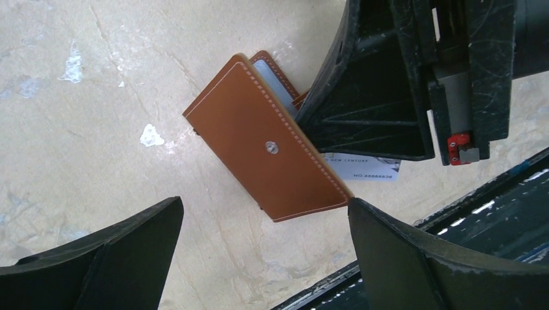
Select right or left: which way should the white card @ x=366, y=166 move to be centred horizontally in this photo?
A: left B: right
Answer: A
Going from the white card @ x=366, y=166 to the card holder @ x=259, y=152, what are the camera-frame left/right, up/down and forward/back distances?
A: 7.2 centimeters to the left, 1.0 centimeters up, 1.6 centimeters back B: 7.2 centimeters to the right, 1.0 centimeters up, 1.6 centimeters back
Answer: A
